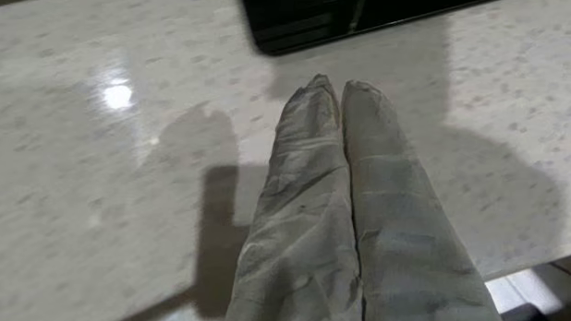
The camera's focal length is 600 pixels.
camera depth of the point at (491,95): 9.0 inches
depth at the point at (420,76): 9.1 inches
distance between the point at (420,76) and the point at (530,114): 1.7 inches
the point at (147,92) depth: 9.0 inches
